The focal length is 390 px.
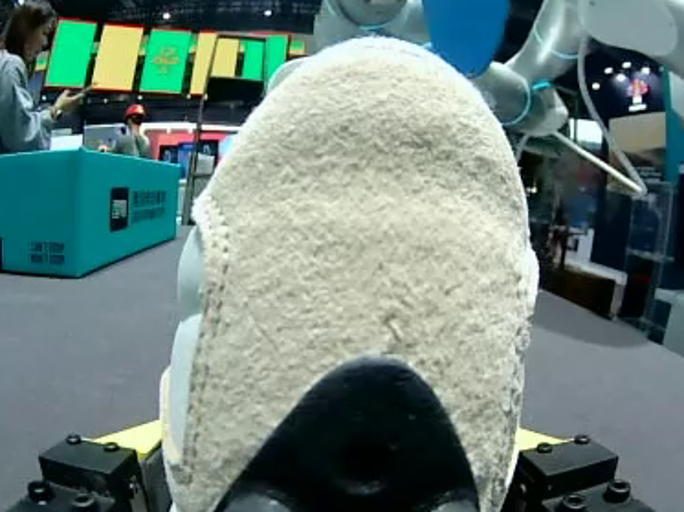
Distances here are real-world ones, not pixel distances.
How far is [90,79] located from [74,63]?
20.83 inches

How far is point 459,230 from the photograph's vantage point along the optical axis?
60 millimetres

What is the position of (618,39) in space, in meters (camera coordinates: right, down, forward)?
(0.355, -0.290, 0.349)

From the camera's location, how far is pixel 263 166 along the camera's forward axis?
0.203 ft

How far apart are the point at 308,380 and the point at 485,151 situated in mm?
49

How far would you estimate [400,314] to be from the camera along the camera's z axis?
0.183 feet

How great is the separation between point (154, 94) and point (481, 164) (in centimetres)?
655.8

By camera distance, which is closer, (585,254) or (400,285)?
(400,285)

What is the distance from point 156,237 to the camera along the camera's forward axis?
0.59 metres

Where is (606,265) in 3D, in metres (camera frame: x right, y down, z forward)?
(2.848, 0.049, 3.498)

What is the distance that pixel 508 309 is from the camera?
6.0 cm

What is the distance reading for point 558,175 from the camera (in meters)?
2.52

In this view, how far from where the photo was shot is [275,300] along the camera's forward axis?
0.06 meters

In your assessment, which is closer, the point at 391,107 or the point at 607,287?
the point at 391,107

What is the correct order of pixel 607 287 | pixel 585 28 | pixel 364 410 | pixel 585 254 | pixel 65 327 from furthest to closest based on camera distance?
1. pixel 585 254
2. pixel 607 287
3. pixel 585 28
4. pixel 65 327
5. pixel 364 410

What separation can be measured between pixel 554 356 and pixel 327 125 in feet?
0.91

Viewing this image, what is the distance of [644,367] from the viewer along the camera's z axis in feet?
0.80

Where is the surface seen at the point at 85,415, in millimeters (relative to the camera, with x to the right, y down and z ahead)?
(-116, 69, 136)

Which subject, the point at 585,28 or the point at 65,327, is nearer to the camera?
the point at 65,327

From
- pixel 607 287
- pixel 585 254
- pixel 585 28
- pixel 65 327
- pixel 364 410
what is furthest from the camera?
pixel 585 254

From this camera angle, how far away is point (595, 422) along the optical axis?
0.534 ft

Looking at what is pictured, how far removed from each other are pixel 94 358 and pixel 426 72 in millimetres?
224

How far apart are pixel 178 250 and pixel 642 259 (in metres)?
2.35
